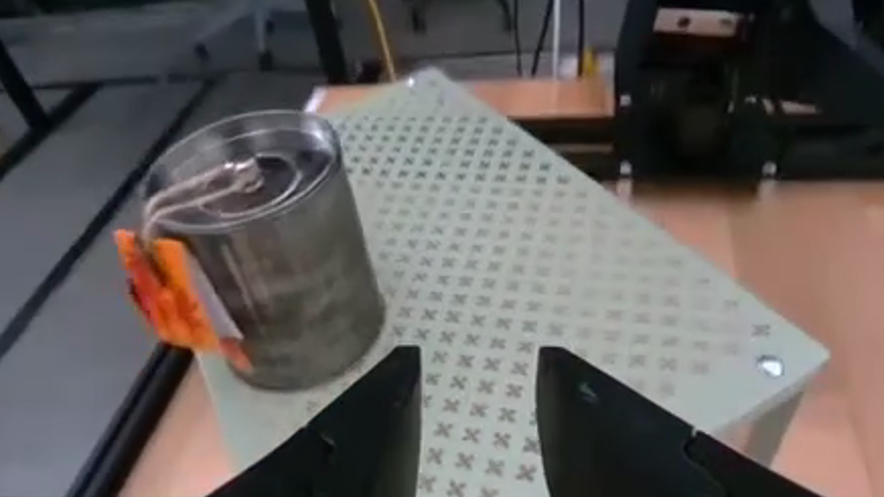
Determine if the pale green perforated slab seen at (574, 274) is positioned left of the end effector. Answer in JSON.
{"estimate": false}
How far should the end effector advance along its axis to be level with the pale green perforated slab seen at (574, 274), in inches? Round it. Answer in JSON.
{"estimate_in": 7}
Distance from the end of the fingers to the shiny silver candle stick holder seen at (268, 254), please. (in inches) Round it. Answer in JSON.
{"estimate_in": 5}
